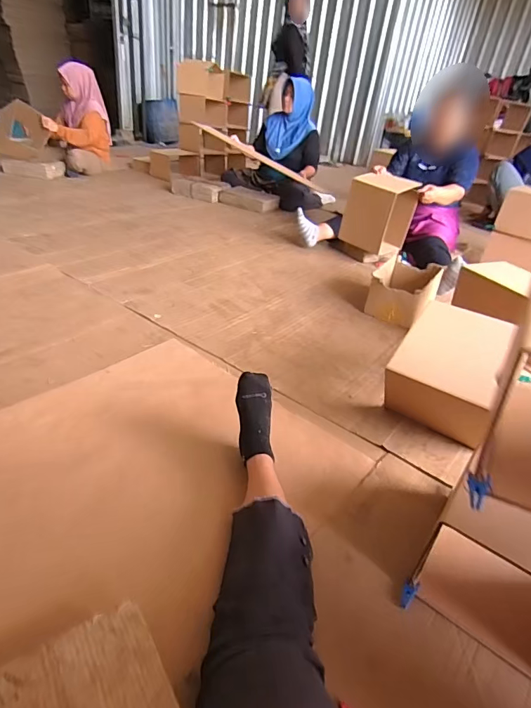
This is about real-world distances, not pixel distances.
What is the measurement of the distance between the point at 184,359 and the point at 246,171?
71.73 inches

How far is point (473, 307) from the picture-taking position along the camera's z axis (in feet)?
4.022

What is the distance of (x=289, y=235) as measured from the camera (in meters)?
2.042

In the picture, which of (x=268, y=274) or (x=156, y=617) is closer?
(x=156, y=617)

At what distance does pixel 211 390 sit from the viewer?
1050 mm

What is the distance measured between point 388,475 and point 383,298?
729mm

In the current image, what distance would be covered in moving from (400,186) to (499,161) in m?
1.045

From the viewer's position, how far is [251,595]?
581 mm

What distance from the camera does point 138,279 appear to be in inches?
62.76

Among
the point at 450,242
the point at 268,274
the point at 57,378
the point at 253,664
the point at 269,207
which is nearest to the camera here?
the point at 253,664

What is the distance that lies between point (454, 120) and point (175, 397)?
1652 millimetres

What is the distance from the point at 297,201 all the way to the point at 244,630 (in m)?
2.191

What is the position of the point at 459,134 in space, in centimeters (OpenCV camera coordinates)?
(80.4, -91.1, 171.5)

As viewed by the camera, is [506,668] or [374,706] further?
[506,668]

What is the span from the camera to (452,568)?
0.766 metres

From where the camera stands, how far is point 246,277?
5.483 ft

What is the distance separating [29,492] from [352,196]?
5.402 ft

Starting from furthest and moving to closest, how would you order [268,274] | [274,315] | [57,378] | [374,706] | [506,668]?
[268,274], [274,315], [57,378], [506,668], [374,706]

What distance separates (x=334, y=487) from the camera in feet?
2.832

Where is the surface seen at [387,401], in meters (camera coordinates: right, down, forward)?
(0.308, 0.120, 1.046)

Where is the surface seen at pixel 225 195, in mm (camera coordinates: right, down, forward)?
(-235, -939, 2450)

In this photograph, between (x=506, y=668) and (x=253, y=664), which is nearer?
(x=253, y=664)

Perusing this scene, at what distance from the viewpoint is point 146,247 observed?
1.821m
